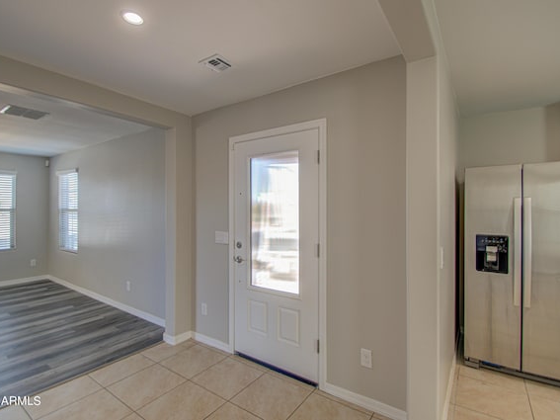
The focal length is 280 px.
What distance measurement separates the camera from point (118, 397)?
222 cm

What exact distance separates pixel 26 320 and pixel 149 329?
5.93ft

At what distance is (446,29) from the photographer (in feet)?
5.49

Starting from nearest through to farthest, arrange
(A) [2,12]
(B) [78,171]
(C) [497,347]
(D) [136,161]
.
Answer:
(A) [2,12], (C) [497,347], (D) [136,161], (B) [78,171]

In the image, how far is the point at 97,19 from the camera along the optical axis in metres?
1.63

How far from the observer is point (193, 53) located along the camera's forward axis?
6.54ft

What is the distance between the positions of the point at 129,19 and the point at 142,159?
2549mm

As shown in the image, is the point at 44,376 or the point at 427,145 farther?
the point at 44,376

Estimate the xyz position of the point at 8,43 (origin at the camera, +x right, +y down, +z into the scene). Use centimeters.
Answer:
(-179, -110, 187)

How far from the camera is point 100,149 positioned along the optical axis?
15.2 feet

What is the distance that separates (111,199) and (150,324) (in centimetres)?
208

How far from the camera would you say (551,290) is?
2.30 metres

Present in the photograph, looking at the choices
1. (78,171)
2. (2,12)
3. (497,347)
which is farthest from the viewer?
(78,171)

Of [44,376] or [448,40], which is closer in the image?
[448,40]

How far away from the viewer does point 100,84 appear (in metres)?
2.47

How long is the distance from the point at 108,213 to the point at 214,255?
8.30ft

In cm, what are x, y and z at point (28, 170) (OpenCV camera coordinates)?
(-514, -81, 577)

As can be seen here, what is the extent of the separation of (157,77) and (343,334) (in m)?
2.60

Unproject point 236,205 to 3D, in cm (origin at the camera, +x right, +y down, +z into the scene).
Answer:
(-44, -5, 283)

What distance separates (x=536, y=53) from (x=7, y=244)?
26.9 feet

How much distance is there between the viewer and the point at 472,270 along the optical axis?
264 centimetres

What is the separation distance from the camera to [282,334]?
248 cm
